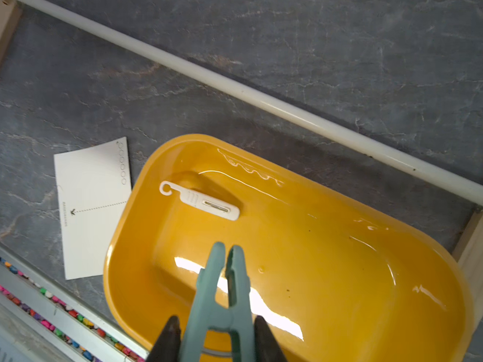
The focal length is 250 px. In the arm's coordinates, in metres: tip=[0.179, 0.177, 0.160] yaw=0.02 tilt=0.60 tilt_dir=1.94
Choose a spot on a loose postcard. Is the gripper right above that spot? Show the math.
Loose postcard: at (91, 209)
Where the gripper would land: (214, 332)
Offset right in the image ≈ -0.183 m
Offset up in the image ≈ 0.048 m
Image right, in the arm's axes = (cos(yaw), sin(yaw)) = (cos(0.02), sin(0.02)) = (1.000, 0.020)
Image up, in the arm's axes = (-sin(yaw), cos(yaw)) = (-0.020, 1.000)
Move = offset right × image right + offset up × image up = -0.183 × (1.000, 0.020) + 0.048 × (-0.020, 1.000) = (-0.184, 0.044) m
New position = tip + move = (0.179, 0.177) + (-0.184, 0.044) = (-0.005, 0.221) m
Distance to move = √((-0.184)² + 0.044²) = 0.189 m
Lined up (within 0.02 m)? 0.189 ≥ 0.02, so no
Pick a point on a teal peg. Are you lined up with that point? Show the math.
Teal peg: at (207, 284)
Where the gripper would land: (214, 332)
Offset right in the image ≈ -0.002 m
Offset up in the image ≈ 0.017 m
Image right, in the arm's axes = (cos(yaw), sin(yaw)) = (cos(0.02), sin(0.02)) = (1.000, 0.020)
Image up, in the arm's axes = (-sin(yaw), cos(yaw)) = (-0.020, 1.000)
Move = offset right × image right + offset up × image up = -0.002 × (1.000, 0.020) + 0.017 × (-0.020, 1.000) = (-0.002, 0.017) m
New position = tip + move = (0.179, 0.177) + (-0.002, 0.017) = (0.177, 0.194) m
Distance to move = √((-0.002)² + 0.017²) = 0.017 m
Lined up (within 0.02 m)? 0.017 < 0.02, so yes
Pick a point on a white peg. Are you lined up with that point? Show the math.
White peg: at (202, 202)
Where the gripper would land: (214, 332)
Offset right in the image ≈ -0.042 m
Offset up in the image ≈ 0.054 m
Image right, in the arm's axes = (cos(yaw), sin(yaw)) = (cos(0.02), sin(0.02)) = (1.000, 0.020)
Image up, in the arm's axes = (-sin(yaw), cos(yaw)) = (-0.020, 1.000)
Move = offset right × image right + offset up × image up = -0.042 × (1.000, 0.020) + 0.054 × (-0.020, 1.000) = (-0.043, 0.053) m
New position = tip + move = (0.179, 0.177) + (-0.043, 0.053) = (0.136, 0.230) m
Distance to move = √((-0.043)² + 0.053²) = 0.068 m
Lined up (within 0.02 m)? 0.068 ≥ 0.02, so no
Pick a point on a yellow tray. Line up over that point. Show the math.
Yellow tray: at (106, 275)
Where the gripper would land: (214, 332)
Offset right in the image ≈ -0.112 m
Offset up in the image ≈ -0.005 m, after correcting for the viewing angle (in raw pixels, the point is above the landing spot)
Image right, in the arm's axes = (cos(yaw), sin(yaw)) = (cos(0.02), sin(0.02)) = (1.000, 0.020)
Image up, in the arm's axes = (-sin(yaw), cos(yaw)) = (-0.020, 1.000)
Move = offset right × image right + offset up × image up = -0.112 × (1.000, 0.020) + (-0.005) × (-0.020, 1.000) = (-0.112, -0.007) m
New position = tip + move = (0.179, 0.177) + (-0.112, -0.007) = (0.067, 0.170) m
Distance to move = √((-0.112)² + (-0.007)²) = 0.112 m
Lined up to begin with (within 0.02 m)? 0.112 ≥ 0.02, so no
